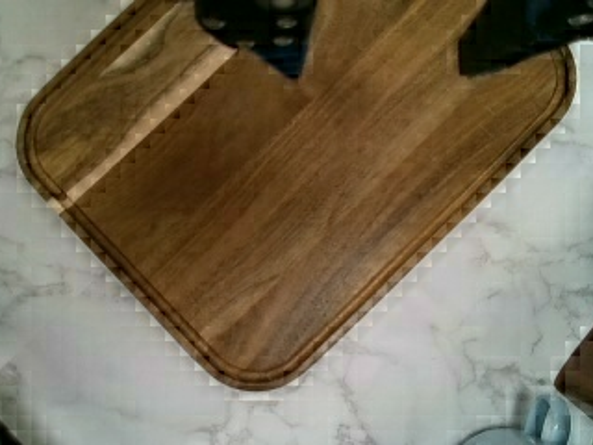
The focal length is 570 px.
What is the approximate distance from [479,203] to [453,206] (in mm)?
23

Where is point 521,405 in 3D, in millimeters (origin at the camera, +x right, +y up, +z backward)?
(176, -143, -460)

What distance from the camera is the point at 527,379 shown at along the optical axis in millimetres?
462

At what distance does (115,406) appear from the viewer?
448 mm

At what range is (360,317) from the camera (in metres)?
0.448

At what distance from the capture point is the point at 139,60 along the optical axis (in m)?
0.467

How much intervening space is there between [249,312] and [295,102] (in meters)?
0.172

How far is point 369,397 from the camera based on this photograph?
45.4cm

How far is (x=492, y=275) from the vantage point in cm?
46.7

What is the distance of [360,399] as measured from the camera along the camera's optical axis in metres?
0.454

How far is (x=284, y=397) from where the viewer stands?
45.2 centimetres

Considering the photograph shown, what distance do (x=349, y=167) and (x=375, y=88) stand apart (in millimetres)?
69

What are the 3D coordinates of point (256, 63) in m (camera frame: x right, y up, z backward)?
(-0.033, 0.130, -0.466)

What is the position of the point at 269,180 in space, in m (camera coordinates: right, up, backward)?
(-0.021, 0.033, -0.455)

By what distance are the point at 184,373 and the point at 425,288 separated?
8.02 inches

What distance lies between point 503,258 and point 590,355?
0.305 feet

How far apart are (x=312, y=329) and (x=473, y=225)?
155 mm

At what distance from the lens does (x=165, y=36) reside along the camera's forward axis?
0.469 metres
